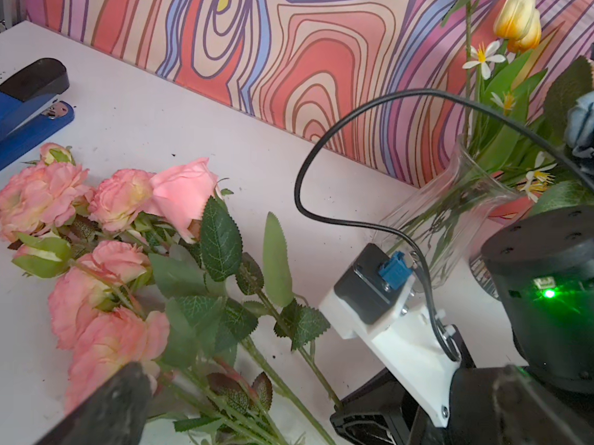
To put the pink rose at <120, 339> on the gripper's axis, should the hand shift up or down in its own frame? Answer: down
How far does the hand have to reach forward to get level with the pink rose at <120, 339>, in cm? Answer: 9.2cm
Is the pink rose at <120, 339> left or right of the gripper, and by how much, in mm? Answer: left: 122mm
